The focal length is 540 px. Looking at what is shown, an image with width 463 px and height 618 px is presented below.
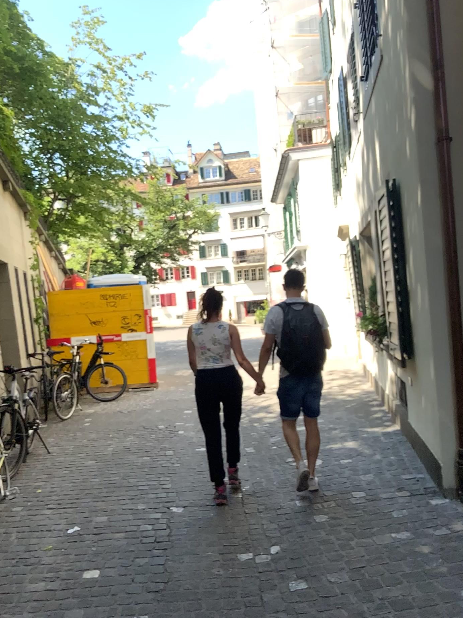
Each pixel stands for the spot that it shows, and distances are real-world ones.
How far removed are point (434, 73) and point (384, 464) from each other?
3.08m

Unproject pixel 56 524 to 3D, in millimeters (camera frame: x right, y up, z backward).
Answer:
(-1261, -1554, -3889)

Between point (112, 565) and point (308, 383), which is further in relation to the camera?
point (308, 383)

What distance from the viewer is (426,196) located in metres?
3.74

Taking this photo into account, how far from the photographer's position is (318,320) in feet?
13.5

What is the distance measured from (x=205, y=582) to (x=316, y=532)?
875 millimetres

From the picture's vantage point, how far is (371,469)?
14.9 feet

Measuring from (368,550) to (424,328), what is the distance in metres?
1.64

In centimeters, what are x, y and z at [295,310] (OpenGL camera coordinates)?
(49, -1, -411)

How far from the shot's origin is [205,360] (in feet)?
14.2

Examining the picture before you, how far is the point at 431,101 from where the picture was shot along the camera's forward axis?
367 cm

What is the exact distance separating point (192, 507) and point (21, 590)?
1.44 metres

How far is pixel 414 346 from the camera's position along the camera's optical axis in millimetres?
4382

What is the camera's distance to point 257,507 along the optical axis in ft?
13.3

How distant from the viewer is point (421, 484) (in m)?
4.10

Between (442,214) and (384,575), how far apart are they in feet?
7.45

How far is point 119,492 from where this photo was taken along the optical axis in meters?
4.53

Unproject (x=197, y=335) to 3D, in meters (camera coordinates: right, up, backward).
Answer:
(-0.27, -0.22, -4.37)

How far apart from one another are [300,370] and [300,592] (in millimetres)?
1675
